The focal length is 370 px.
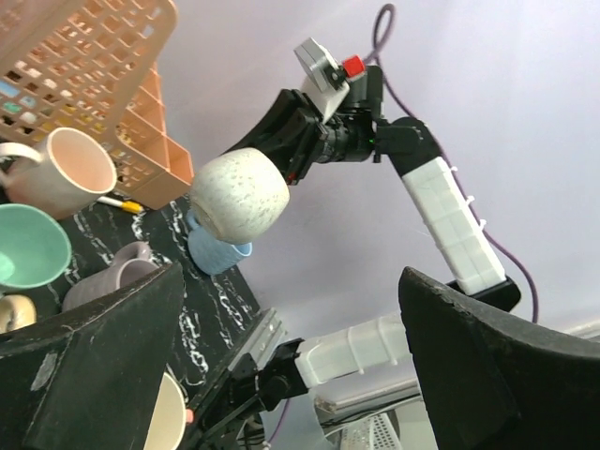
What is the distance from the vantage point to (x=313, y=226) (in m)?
0.825

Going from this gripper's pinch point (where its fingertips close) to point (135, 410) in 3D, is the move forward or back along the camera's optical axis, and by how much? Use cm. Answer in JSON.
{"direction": "back", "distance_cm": 4.2}

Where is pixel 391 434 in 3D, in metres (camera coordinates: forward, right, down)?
(0.905, 0.244, 0.514)

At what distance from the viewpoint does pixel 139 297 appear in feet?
0.360

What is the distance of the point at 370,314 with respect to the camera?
84.2 cm

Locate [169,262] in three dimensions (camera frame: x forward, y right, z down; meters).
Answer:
(0.625, -0.211, 0.060)

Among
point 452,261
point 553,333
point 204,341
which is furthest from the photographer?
point 204,341

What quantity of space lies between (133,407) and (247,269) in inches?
30.61

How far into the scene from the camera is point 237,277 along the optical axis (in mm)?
814

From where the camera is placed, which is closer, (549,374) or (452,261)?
(549,374)

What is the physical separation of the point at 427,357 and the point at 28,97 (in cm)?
49.3

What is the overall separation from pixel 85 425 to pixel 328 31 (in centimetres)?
79.3

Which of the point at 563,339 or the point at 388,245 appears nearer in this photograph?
the point at 563,339

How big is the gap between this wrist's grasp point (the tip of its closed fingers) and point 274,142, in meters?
0.290

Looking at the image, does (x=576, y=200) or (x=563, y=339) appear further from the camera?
(x=576, y=200)

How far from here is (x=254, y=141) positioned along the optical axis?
1.397 ft

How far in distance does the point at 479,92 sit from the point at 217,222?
572 mm

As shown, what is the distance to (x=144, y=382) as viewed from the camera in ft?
0.373

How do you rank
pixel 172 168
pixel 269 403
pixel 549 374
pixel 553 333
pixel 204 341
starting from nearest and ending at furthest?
pixel 549 374, pixel 553 333, pixel 269 403, pixel 204 341, pixel 172 168

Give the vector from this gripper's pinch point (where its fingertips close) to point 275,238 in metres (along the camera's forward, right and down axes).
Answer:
(0.702, -0.040, 0.006)

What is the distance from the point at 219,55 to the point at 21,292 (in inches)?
24.52

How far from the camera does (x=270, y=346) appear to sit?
808 millimetres

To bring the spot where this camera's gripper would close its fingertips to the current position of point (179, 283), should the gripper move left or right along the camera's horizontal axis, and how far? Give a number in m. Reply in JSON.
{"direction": "left", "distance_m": 0.044}

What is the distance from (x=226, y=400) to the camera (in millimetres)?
575

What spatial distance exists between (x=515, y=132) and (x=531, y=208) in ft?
0.492

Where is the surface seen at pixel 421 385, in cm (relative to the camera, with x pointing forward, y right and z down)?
(12.3, 4.3, 5.3)

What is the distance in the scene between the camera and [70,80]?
1.351ft
